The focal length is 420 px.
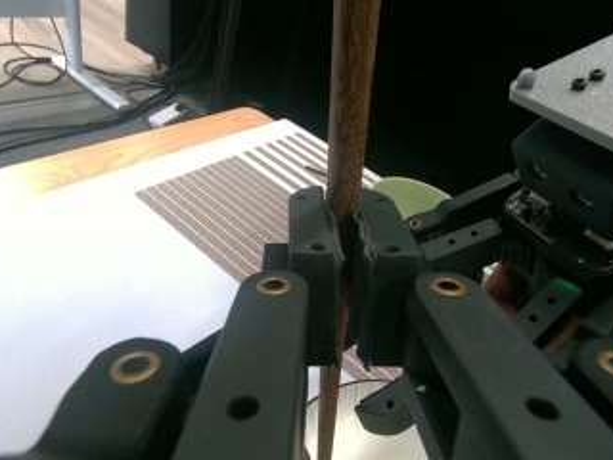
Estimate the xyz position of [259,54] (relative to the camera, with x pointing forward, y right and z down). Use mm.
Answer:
(1625, -183, -687)

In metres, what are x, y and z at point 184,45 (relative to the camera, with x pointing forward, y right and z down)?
(1.758, -0.515, -0.784)

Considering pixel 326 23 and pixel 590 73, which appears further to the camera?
pixel 326 23

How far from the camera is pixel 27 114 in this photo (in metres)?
1.58

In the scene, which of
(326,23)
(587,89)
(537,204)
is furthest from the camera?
(326,23)

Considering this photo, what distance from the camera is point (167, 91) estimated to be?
2.01 m

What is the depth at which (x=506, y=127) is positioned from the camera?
1108mm

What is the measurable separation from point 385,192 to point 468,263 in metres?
0.27

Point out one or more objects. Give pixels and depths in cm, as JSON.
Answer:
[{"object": "chopstick", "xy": [355, 94], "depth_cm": 8.5}]

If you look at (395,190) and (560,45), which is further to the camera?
(560,45)

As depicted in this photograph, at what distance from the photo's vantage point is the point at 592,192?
0.414 ft

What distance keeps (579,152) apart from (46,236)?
38.4cm

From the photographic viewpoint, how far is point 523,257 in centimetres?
17.1

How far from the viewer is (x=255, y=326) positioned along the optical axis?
6.5cm

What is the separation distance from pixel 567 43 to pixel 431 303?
3.799ft

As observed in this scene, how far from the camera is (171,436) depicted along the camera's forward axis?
5.4 centimetres

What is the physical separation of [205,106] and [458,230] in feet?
6.36

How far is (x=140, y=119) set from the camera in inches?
69.32
